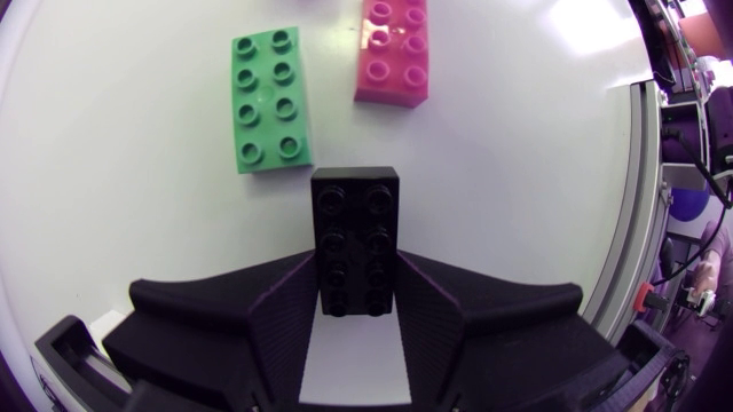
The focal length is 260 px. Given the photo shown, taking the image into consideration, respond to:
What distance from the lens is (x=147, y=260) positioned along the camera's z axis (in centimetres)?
11.6

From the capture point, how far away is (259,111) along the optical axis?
9.8 cm

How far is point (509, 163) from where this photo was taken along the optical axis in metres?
0.129

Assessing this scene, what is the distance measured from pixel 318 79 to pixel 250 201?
68 millimetres

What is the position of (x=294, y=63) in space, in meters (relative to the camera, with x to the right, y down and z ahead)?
(-0.025, -0.051, 0.098)

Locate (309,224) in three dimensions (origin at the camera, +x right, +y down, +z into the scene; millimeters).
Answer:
(-21, 19, 122)

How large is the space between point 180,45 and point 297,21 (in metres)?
0.072

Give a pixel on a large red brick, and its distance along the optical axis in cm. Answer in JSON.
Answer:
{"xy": [392, 52], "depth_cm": 10.1}

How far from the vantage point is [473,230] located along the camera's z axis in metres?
0.129

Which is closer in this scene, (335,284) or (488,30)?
(335,284)

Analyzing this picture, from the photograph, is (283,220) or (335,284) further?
(283,220)

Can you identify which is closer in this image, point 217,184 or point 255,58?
point 255,58

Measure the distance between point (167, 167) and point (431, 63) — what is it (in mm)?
152

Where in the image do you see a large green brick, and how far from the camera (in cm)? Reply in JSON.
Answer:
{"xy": [272, 98], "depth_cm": 9.8}

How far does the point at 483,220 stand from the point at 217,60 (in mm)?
169

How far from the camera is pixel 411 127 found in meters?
0.123

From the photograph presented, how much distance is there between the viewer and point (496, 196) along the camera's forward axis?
0.129 m

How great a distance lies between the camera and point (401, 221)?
0.413ft

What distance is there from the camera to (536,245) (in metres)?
0.134

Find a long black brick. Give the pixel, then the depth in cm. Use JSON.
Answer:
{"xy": [356, 239], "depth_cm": 9.7}
